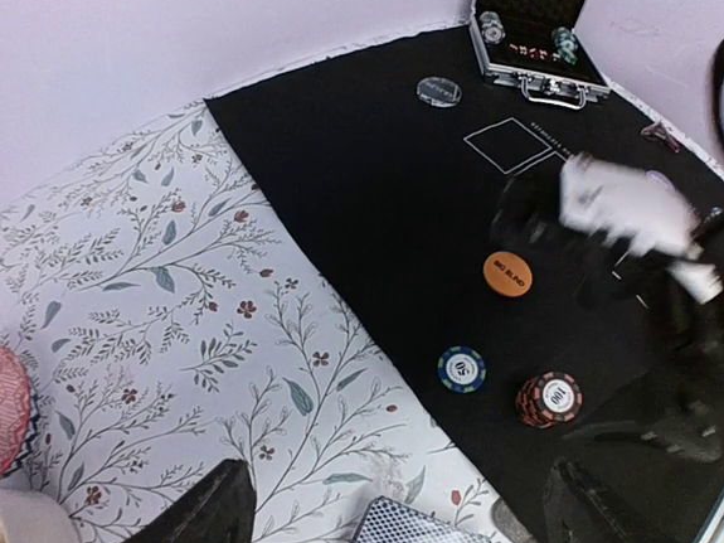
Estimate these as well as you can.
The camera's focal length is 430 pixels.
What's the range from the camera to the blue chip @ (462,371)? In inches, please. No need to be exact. 13 in.
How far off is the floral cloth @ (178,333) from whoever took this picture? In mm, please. Roughly 329 mm.
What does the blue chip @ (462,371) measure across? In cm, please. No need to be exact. Probably around 4 cm.
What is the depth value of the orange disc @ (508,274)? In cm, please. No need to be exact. It's roughly 39 cm from the lens.
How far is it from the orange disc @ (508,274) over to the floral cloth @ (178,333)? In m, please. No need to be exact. Estimated: 0.30 m.
